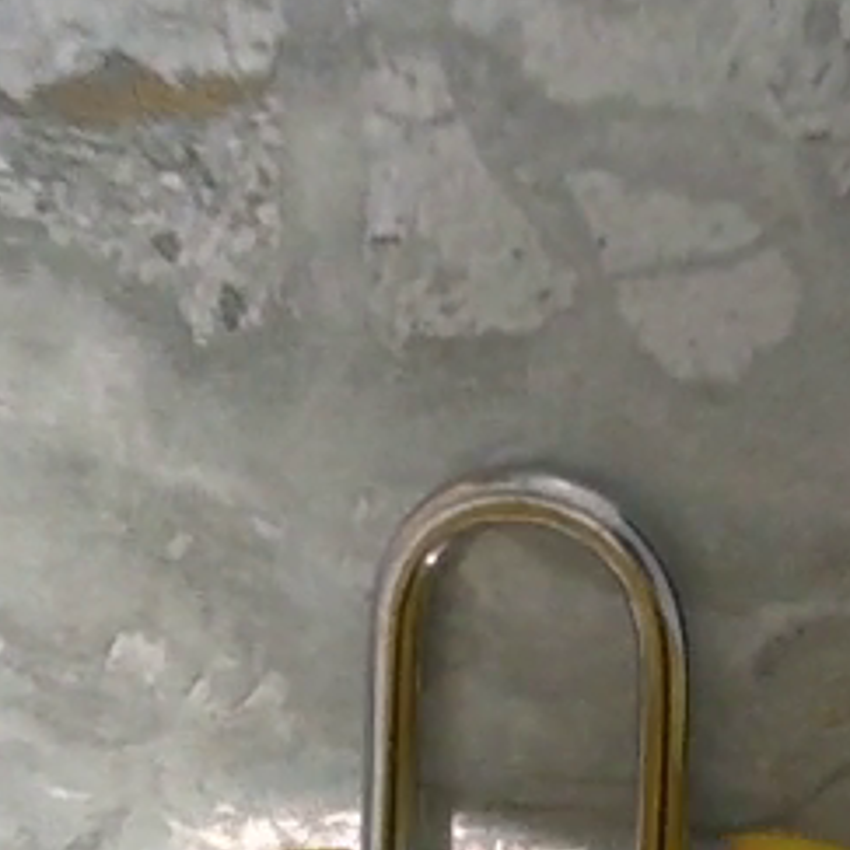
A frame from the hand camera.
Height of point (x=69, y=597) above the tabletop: 0.0 centimetres.
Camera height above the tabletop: 8.9 centimetres.
